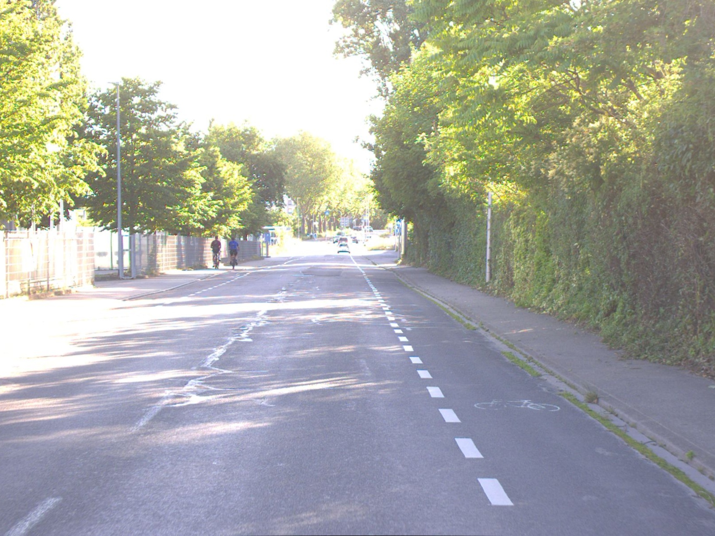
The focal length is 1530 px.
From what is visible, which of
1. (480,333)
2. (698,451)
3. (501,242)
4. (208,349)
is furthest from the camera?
(501,242)

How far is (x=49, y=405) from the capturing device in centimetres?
1342

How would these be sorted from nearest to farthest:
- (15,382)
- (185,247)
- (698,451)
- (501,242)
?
1. (698,451)
2. (15,382)
3. (501,242)
4. (185,247)

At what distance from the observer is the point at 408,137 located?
55.2 meters

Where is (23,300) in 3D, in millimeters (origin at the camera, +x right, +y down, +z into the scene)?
(-7245, 695, 33246)

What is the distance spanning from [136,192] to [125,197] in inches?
91.9

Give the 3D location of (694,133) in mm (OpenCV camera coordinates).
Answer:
(3811, -1509, 17322)

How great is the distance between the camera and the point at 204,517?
816 cm

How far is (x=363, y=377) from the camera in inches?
625

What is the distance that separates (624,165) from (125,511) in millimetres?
15388

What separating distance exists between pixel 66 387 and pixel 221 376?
5.62 feet

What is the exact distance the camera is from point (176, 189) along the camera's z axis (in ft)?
211

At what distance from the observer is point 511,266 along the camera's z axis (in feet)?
136

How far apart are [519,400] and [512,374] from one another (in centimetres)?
248

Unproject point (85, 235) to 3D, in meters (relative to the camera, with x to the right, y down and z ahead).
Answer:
(-8.26, -0.98, 46.45)

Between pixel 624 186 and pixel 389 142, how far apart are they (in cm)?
3644

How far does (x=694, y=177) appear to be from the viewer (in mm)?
18050

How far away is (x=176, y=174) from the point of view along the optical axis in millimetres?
62922

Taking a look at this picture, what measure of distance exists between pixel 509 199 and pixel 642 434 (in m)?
31.1

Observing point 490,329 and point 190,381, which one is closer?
point 190,381

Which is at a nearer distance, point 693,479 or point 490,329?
point 693,479

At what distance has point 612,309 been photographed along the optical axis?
78.3 feet

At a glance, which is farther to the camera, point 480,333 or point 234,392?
point 480,333
